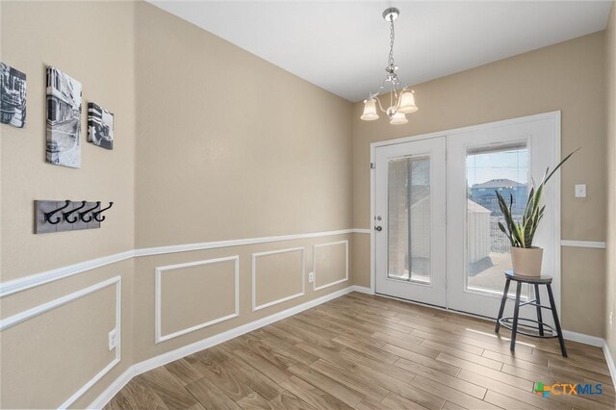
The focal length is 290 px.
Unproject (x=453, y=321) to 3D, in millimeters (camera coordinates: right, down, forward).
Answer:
(1493, 1197, 2939)

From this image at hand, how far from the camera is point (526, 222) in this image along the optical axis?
2418 millimetres

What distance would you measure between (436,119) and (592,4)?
4.75 feet

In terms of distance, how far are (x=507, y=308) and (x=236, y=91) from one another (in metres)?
3.40

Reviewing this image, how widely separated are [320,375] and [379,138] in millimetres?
2905

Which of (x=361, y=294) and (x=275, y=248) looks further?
(x=361, y=294)

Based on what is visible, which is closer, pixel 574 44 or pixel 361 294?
pixel 574 44

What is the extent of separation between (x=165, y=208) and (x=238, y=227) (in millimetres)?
681

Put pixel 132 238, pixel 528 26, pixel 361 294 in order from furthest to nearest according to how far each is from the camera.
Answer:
pixel 361 294 > pixel 528 26 > pixel 132 238

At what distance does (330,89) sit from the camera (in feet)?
12.0

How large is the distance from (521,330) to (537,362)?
0.63m

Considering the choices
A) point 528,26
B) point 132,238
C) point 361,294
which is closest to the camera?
point 132,238

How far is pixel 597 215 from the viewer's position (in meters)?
2.42

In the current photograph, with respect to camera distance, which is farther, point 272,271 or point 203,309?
point 272,271

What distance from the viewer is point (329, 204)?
374 centimetres

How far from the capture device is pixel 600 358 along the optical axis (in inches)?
87.4

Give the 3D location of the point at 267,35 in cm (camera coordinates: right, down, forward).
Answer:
(-36, -148, 251)

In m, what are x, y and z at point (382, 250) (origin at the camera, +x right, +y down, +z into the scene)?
(0.99, 0.61, 3.81)

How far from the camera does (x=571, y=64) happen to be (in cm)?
255

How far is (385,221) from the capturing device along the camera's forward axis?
3779 mm

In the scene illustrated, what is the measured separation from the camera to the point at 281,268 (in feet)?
10.1

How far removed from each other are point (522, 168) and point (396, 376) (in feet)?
7.50

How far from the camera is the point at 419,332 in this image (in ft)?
8.84
